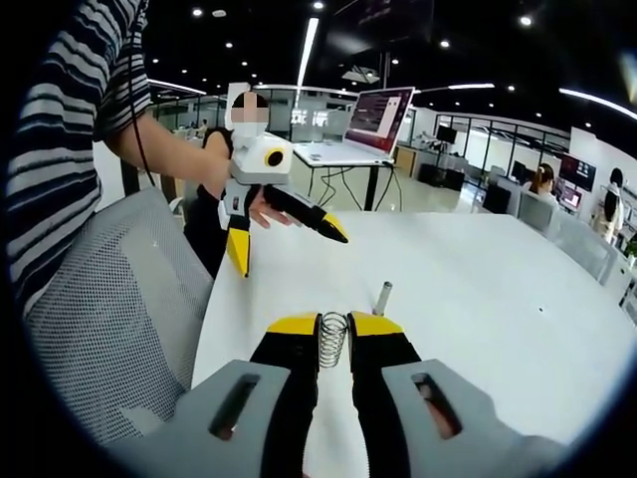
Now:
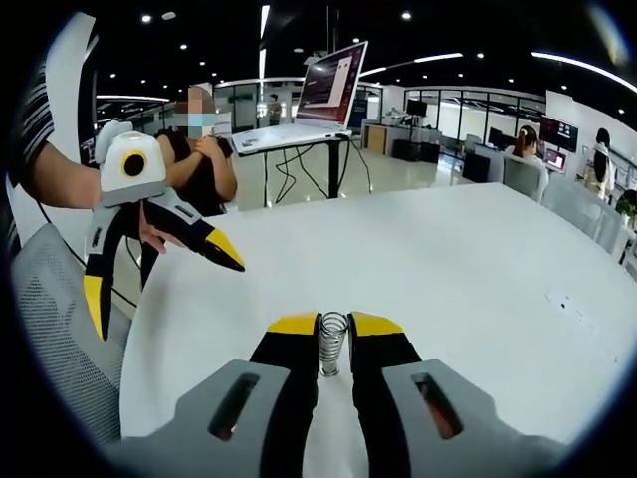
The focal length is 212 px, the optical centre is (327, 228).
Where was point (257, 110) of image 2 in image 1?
[291, 115]
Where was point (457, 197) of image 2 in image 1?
[474, 224]
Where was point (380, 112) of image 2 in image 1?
[411, 134]
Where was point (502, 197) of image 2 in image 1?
[512, 229]
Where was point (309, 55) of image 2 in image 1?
[348, 69]
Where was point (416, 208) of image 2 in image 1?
[437, 228]
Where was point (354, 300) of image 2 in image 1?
[392, 281]
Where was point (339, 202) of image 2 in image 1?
[374, 216]
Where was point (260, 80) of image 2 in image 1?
[297, 87]
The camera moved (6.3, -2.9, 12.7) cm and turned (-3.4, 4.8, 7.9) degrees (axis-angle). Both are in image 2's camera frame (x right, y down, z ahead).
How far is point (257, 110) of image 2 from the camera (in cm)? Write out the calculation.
Same point in image 1: (291, 115)
Lens distortion: too large to triangulate
Estimated depth ≈ 460.7 cm
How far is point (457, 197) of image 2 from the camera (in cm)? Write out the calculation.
Same point in image 1: (474, 224)
Lens distortion: too large to triangulate
Estimated depth ≈ 56.5 cm
